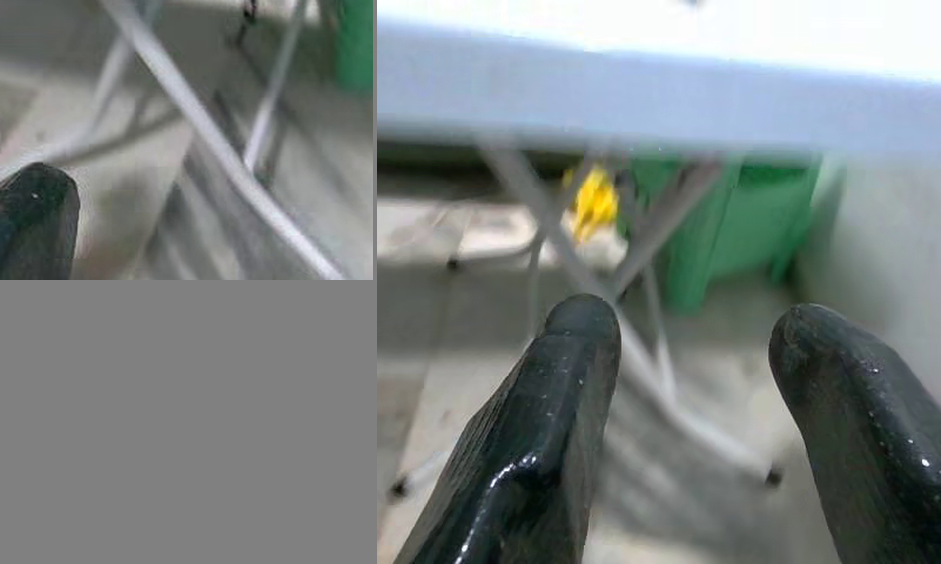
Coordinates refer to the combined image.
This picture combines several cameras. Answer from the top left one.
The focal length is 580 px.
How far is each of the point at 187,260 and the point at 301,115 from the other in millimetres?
302

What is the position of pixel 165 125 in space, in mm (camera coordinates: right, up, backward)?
(-34, 24, -940)

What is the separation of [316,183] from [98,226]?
0.325m

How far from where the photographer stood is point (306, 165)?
86.9 cm

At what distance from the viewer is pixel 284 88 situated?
963mm

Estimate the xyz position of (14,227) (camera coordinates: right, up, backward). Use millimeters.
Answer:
(-22, -11, -76)

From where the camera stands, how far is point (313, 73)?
980 mm

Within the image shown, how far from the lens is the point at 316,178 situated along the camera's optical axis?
2.804ft

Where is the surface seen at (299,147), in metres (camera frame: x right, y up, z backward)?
(0.173, -0.010, -0.890)

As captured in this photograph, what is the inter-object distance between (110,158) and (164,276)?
0.214m

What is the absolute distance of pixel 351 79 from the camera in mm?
934

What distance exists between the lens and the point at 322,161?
870 millimetres

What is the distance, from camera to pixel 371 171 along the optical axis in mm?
851

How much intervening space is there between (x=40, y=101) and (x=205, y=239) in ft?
1.251

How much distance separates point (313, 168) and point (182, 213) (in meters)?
0.207

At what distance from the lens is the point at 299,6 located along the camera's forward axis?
3.059ft

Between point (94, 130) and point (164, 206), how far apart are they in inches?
6.06

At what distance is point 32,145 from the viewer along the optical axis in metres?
0.938
